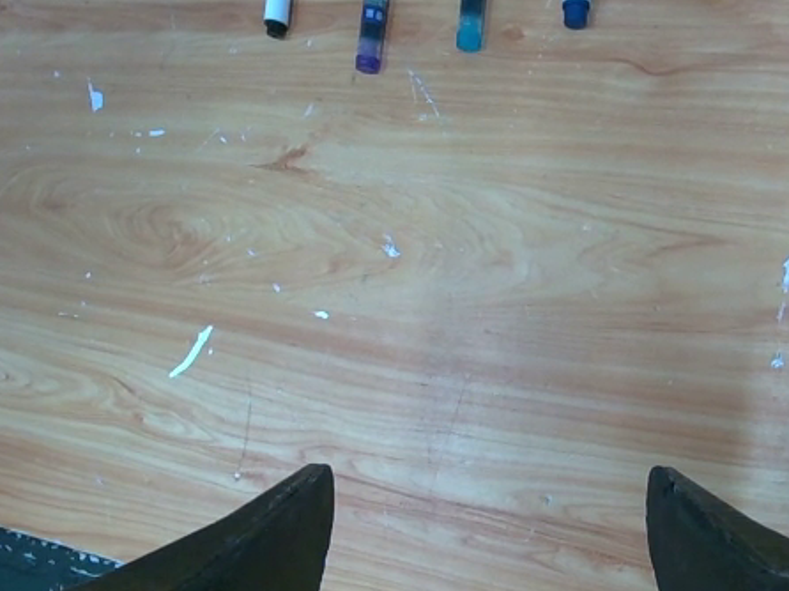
Operator: How far must the fingertips go to be at the black cap at (x=575, y=7)? Answer in a sentence.
Robot: It measures 8.0 inches.
Operator: How far apart sideways are the gripper tips and the white pen at (x=276, y=16), and in what direction? Tell me briefly.
Robot: Estimate: 3.5 inches left.
Operator: How far ahead of the fingertips, in the direction they point, is the white pen at (x=276, y=16)? Answer in a sentence.
Robot: That'd be 9.2 inches.
